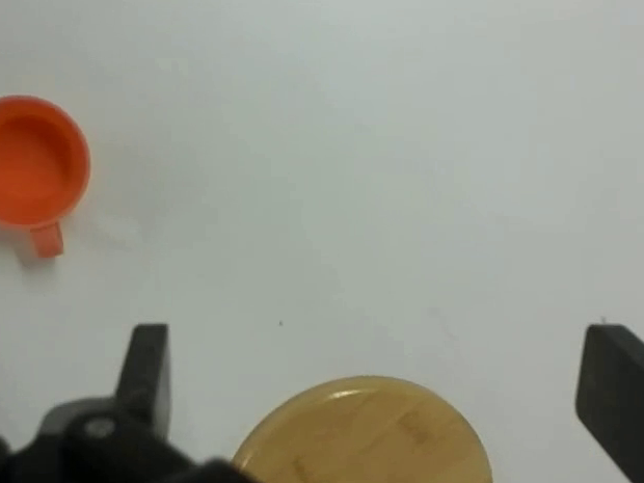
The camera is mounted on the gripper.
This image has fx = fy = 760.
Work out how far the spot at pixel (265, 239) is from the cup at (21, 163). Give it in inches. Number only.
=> 5
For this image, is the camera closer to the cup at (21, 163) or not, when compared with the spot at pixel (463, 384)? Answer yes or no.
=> yes
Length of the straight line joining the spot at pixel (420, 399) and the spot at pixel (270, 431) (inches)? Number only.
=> 3
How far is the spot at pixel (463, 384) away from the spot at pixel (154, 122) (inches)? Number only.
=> 9
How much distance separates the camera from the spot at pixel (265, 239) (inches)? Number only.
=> 16
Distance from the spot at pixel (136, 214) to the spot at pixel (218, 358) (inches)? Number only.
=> 4
